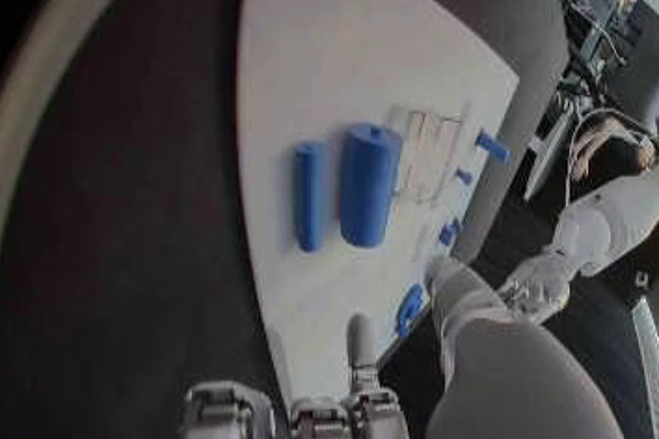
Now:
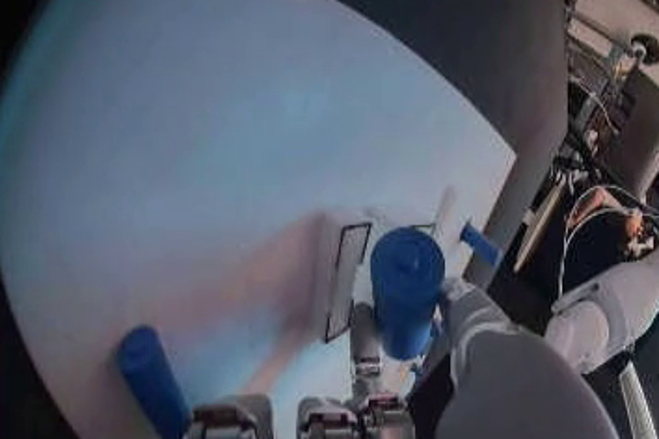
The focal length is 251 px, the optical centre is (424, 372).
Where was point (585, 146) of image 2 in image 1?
[589, 72]
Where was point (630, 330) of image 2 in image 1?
[631, 235]
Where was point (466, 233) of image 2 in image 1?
[481, 139]
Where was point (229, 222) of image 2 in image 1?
[348, 95]
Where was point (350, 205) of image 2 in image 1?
[407, 101]
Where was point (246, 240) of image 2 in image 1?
[354, 109]
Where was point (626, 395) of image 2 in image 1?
[639, 332]
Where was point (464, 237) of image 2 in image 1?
[479, 142]
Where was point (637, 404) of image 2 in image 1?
[650, 342]
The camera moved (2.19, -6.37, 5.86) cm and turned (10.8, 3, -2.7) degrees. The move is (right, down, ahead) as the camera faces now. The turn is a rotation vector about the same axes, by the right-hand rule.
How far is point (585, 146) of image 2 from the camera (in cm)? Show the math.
Same point in image 1: (589, 72)
Lens distortion: too large to triangulate
Estimated depth ≈ 56.0 cm
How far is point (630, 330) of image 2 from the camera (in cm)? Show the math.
Same point in image 1: (631, 235)
Lens distortion: too large to triangulate
Estimated depth ≈ 34.1 cm
